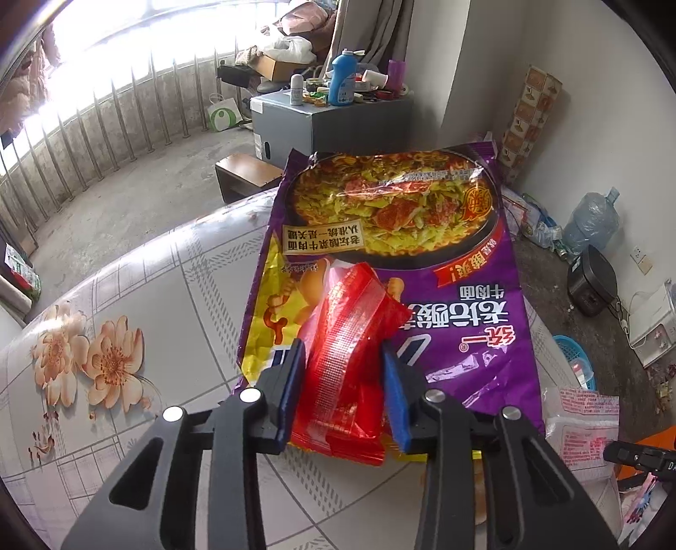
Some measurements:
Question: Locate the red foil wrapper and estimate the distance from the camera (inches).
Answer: (355, 334), 4 in

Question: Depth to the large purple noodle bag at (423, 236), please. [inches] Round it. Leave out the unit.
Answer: 7

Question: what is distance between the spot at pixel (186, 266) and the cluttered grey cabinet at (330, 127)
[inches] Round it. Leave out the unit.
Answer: 27

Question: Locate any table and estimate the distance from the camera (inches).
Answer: (127, 317), 6 in

